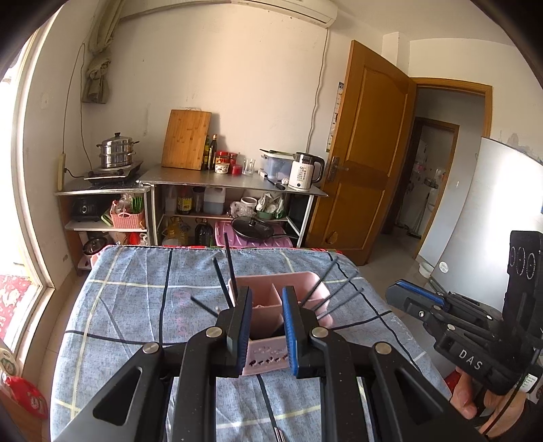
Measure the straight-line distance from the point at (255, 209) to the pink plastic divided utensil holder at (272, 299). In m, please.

Approximately 1.361 meters.

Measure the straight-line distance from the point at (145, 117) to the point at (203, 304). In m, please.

Approximately 1.495 meters.

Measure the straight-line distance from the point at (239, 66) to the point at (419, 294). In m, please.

Approximately 1.707 meters.

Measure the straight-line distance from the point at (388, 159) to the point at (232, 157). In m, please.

Approximately 1.281 meters.

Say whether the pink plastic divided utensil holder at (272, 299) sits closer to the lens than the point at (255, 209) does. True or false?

true

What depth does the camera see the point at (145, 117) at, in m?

Maybe 1.154 meters.

